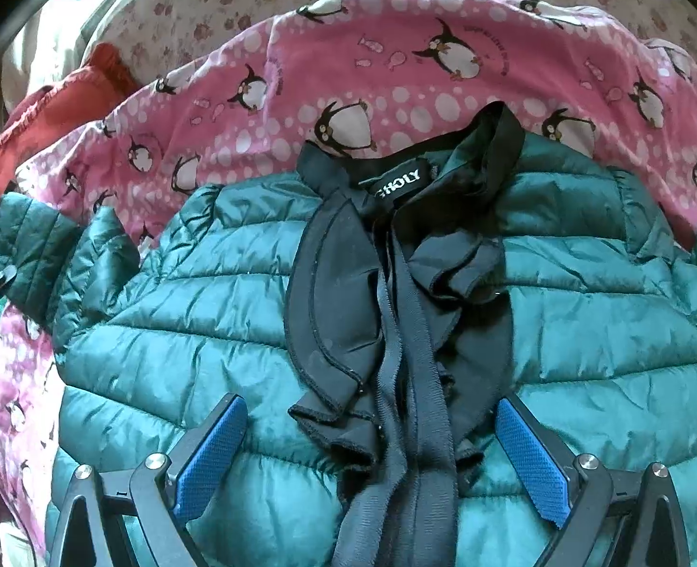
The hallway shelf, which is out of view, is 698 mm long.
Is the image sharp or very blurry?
Fairly sharp
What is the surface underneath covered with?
Pink patterned fabric
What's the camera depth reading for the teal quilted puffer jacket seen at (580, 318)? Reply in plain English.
The estimated depth of the teal quilted puffer jacket seen at (580, 318) from the camera is 112 millimetres.
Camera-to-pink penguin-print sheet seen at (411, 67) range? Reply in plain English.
The camera sees the pink penguin-print sheet seen at (411, 67) at a depth of 192 millimetres.
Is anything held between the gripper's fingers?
No, nothing appears gripped
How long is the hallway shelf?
The hallway shelf is 698 mm long.
